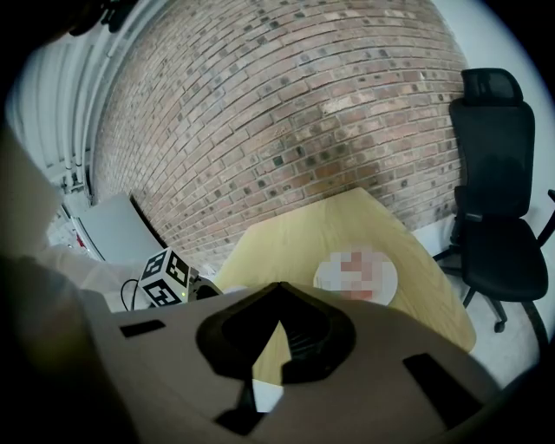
Relative to the camera, the spot at pixel (343, 259) sits at a depth of 259mm.
From where the picture was taken, the spot at pixel (387, 235) is about 252mm away.
Of the spot at pixel (391, 239) and the spot at pixel (380, 287), the lower depth value goes to the spot at pixel (380, 287).
The spot at pixel (395, 199) is at a depth of 520mm.
The distance from the spot at pixel (168, 152) to the spot at pixel (387, 235) is 1070mm.
Seen from the camera, the spot at pixel (264, 218) lies at a depth of 713mm.
